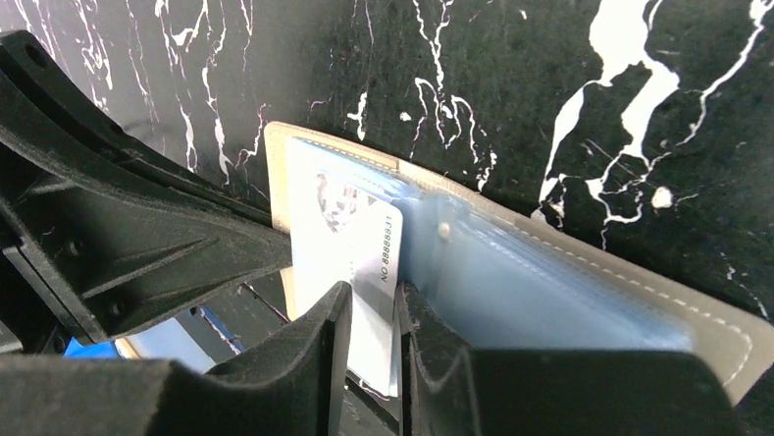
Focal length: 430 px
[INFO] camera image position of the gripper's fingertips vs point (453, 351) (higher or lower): higher
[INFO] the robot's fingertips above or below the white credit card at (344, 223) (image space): below
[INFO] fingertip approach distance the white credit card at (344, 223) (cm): 1.7
